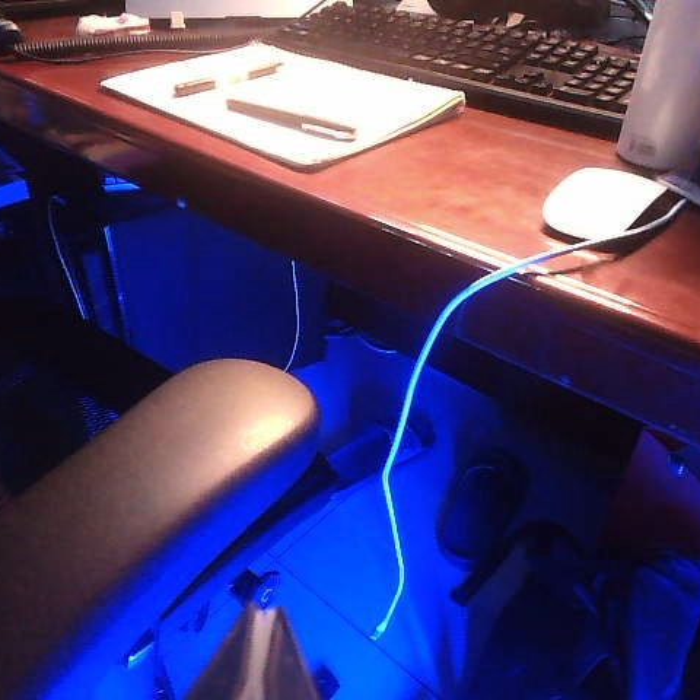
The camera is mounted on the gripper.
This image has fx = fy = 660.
Measured at the fingertips, my distance to the mouse at (x=597, y=203) is seventeen inches.
